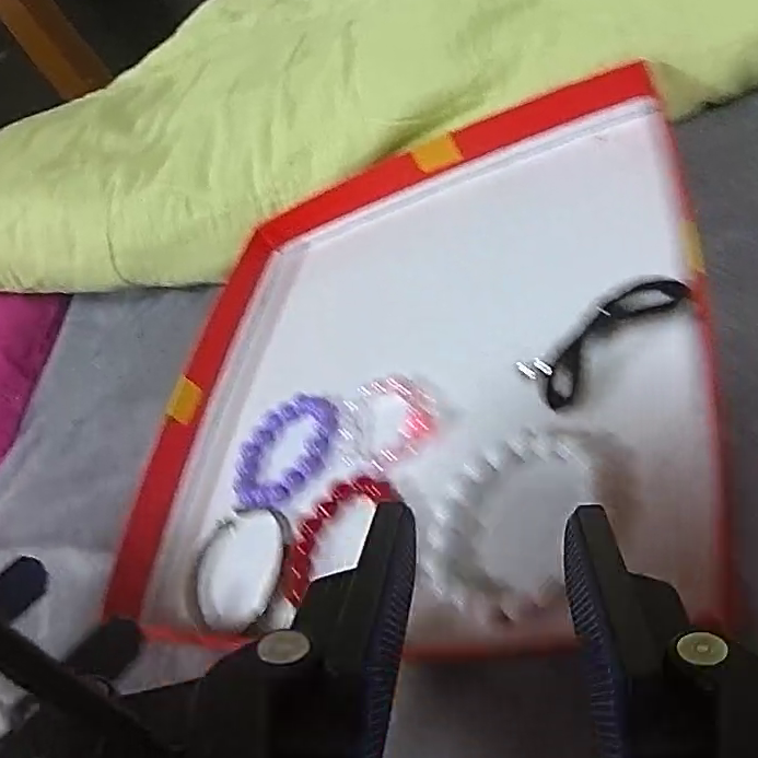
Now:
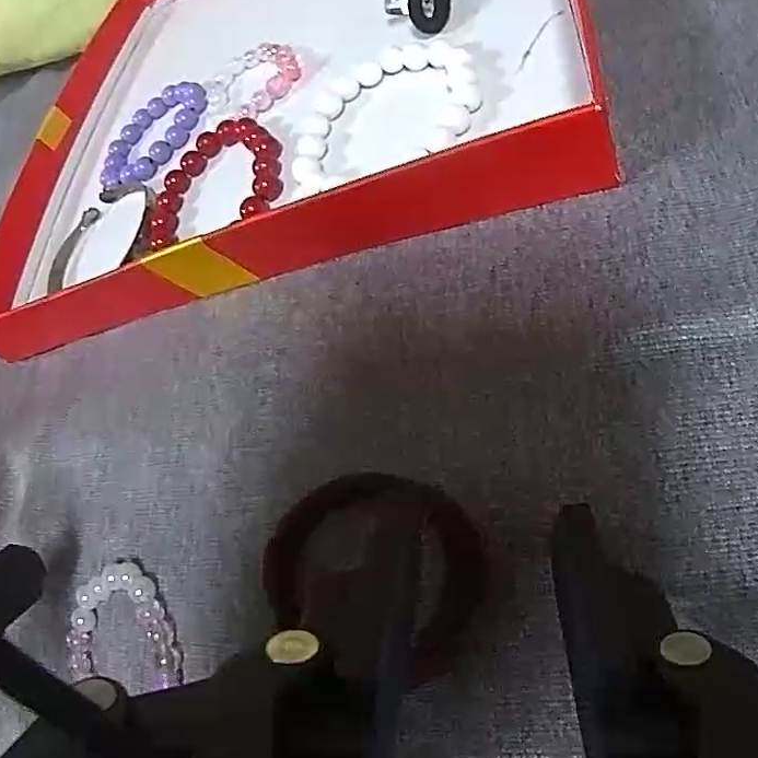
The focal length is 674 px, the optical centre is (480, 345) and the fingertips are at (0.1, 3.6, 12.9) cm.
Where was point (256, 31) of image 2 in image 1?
[386, 341]
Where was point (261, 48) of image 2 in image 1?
[391, 378]
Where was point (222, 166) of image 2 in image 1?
[356, 521]
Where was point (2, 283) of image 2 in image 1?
[139, 568]
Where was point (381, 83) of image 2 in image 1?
[514, 472]
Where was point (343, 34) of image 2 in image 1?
[476, 371]
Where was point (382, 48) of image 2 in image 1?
[515, 429]
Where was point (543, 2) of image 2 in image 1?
[678, 387]
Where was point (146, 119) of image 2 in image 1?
[276, 423]
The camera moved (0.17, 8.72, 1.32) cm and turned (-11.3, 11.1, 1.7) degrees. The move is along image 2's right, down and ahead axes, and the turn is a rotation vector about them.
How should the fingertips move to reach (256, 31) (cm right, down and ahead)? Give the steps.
Same point in image 1: (386, 341)
Lens distortion: too large to triangulate
Depth by eye ≈ 28.1 cm
Right of the camera ≈ -10.6 cm
Down from the camera ≈ -14.9 cm
From the fingertips = (right, down, depth) - fingertips = (-10.6, -14.9, 28.1) - (0.1, 3.6, 12.9) = (-10.7, -18.5, 15.2) cm
Between the fingers? no
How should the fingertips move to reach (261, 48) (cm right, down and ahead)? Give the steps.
Same point in image 1: (391, 378)
Lens distortion: too large to triangulate
Depth by eye ≈ 25.7 cm
Right of the camera ≈ -9.3 cm
Down from the camera ≈ -12.7 cm
From the fingertips = (right, down, depth) - fingertips = (-9.3, -12.7, 25.7) - (0.1, 3.6, 12.9) = (-9.4, -16.3, 12.8) cm
Between the fingers? no
